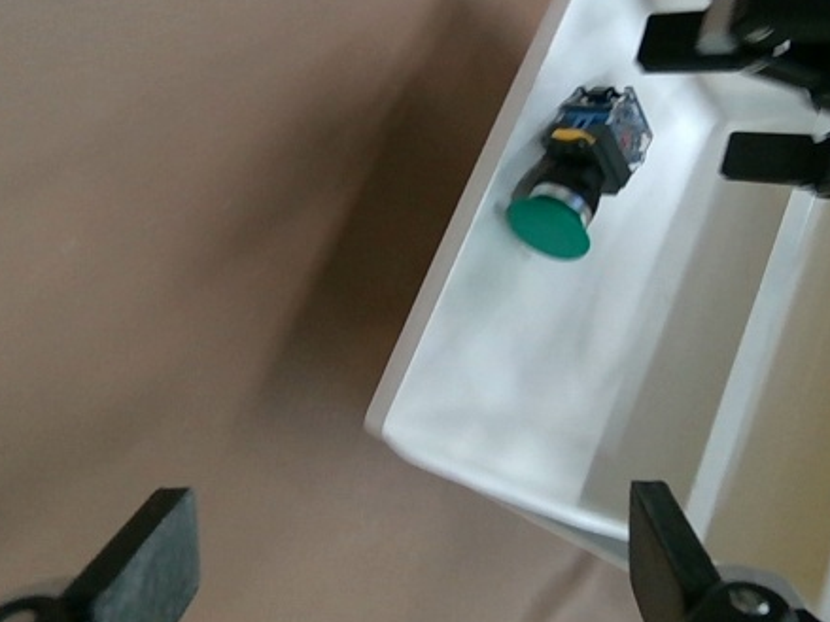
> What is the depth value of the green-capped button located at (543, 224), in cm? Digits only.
31.3
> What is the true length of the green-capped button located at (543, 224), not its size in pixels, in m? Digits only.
0.039
